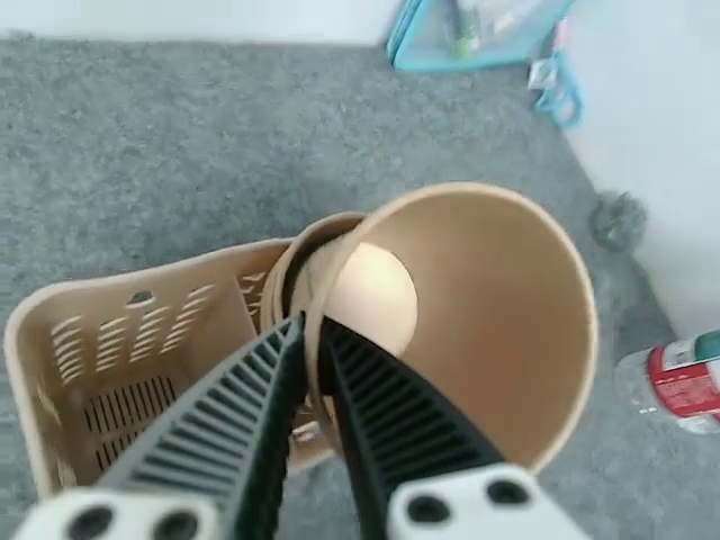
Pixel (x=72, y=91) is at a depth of 14 inches.
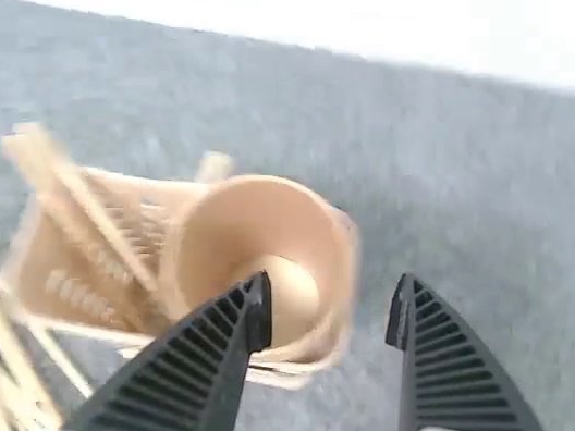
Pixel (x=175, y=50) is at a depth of 19 inches.
